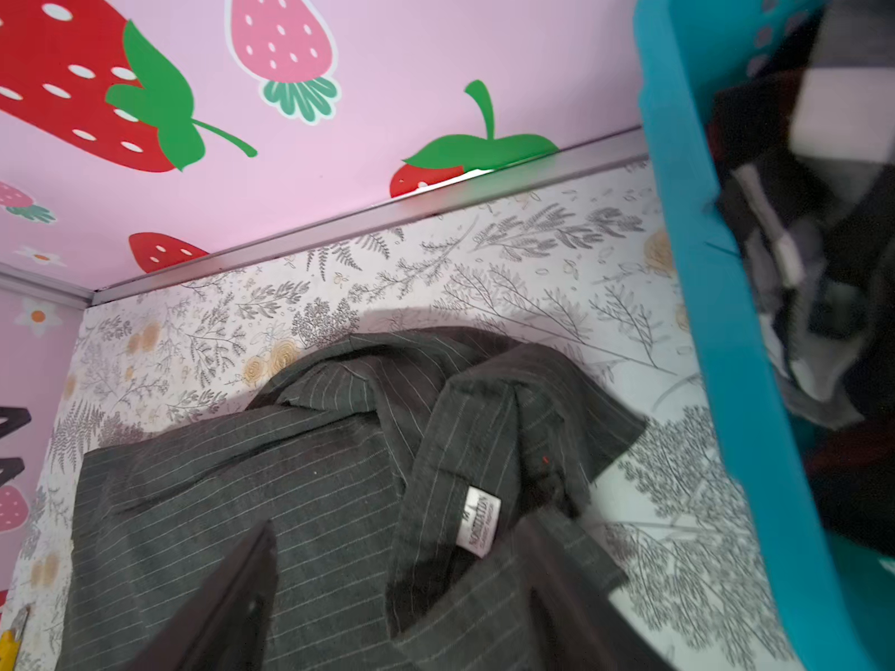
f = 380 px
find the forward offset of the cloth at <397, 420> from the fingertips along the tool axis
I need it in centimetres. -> 14
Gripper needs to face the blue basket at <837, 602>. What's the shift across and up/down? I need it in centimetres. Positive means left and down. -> [-11, 1]
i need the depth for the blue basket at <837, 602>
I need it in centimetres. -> 9
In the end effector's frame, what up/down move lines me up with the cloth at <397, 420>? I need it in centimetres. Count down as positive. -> 8
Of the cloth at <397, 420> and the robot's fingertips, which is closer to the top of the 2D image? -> the cloth at <397, 420>
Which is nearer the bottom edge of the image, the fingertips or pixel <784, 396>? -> the fingertips
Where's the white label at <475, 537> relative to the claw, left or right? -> right
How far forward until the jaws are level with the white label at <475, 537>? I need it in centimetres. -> 8
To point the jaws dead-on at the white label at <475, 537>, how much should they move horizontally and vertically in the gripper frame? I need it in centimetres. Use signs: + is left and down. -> [-5, 12]
